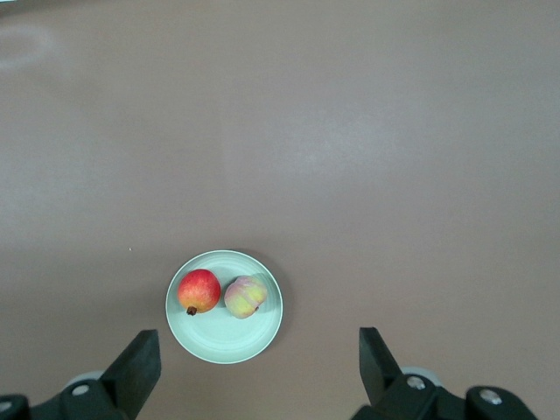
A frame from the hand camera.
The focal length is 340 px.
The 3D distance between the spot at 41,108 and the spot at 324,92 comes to 54.5 centimeters.
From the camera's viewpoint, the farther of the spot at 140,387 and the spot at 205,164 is the spot at 205,164.
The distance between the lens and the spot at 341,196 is 65.8 centimeters.
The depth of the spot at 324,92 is 64.4 centimeters.
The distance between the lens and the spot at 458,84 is 64.2 centimeters.
